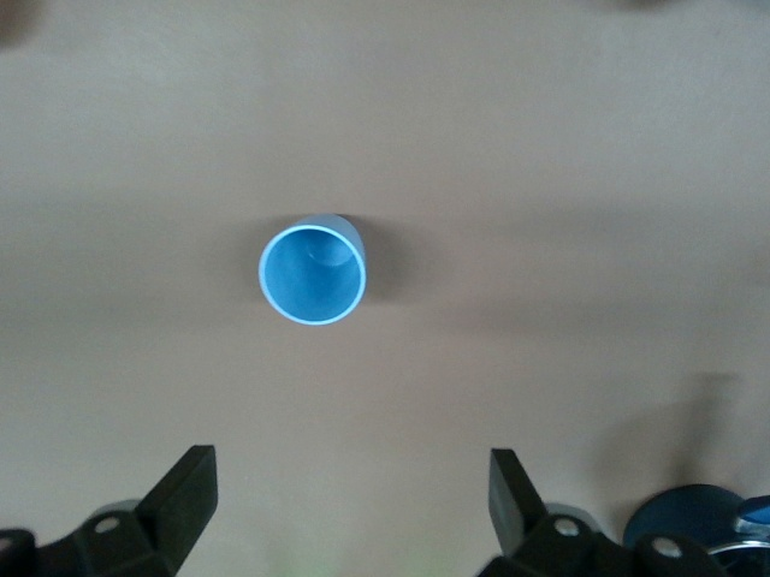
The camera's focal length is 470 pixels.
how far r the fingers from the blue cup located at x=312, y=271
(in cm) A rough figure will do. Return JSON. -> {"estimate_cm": 29}
